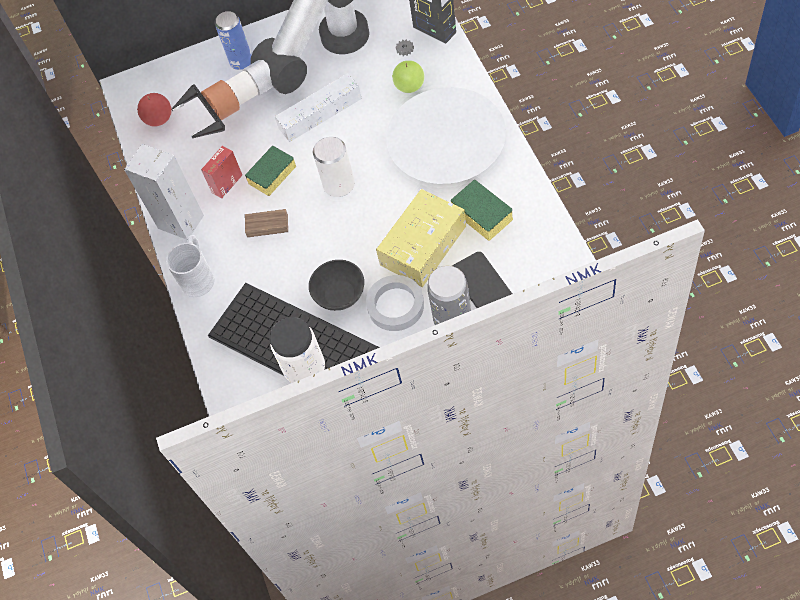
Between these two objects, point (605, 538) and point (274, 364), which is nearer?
point (274, 364)

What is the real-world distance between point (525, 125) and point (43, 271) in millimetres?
2010

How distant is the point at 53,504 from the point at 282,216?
1287mm

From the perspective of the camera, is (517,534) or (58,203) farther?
(517,534)

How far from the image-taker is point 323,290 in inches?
82.47

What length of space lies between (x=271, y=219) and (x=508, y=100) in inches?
58.72

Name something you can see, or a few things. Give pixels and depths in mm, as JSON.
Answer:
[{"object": "bowl", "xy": [336, 284], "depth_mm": 2102}, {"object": "box", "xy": [222, 172], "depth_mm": 2192}]

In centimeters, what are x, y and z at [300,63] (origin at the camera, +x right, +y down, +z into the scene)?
(-20.7, -49.3, 226.4)

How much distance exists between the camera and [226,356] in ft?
6.751

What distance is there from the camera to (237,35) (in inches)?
90.97

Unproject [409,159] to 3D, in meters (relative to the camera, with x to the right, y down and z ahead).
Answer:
(0.019, -0.287, 2.217)

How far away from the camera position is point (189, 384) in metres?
2.856

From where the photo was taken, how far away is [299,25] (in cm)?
223.0

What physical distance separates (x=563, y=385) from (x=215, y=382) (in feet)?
2.174

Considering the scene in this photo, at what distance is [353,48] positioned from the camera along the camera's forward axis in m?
2.373

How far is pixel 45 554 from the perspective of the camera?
289.6 centimetres

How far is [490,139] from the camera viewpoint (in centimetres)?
221.8

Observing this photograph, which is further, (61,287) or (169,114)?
(169,114)
